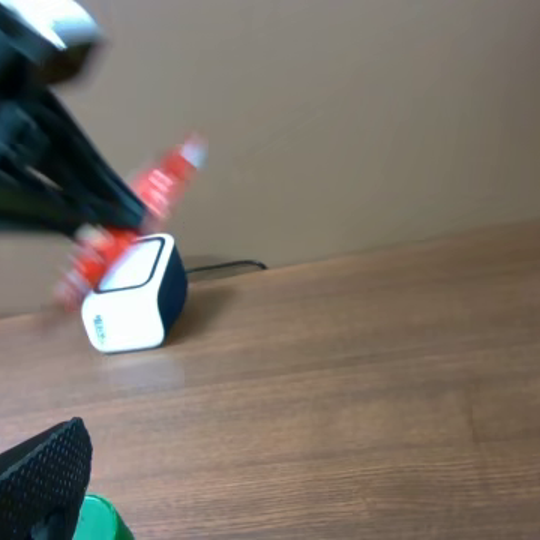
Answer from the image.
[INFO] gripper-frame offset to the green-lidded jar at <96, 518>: left 10.9 cm, down 13.2 cm, forward 8.7 cm
